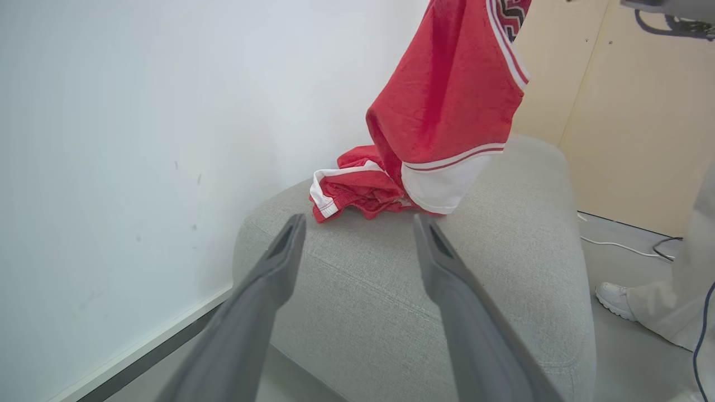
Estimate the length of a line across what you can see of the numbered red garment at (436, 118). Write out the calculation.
Real span ~ 14.4 cm
Endpoints: (386, 85), (493, 157)
Apparent span = sqrt((493 - 386)**2 + (157 - 85)**2) = 129 px
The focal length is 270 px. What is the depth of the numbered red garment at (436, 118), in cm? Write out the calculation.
Distance = focal length * real span / apparent span = 270 * 14.4 / 129 = 30.1 cm
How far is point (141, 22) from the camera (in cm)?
35.6
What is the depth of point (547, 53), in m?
1.14
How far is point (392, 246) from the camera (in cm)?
38.1
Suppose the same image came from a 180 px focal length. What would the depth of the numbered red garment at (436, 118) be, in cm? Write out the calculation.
Distance = focal length * real span / apparent span = 180 * 14.4 / 129 = 20.1 cm
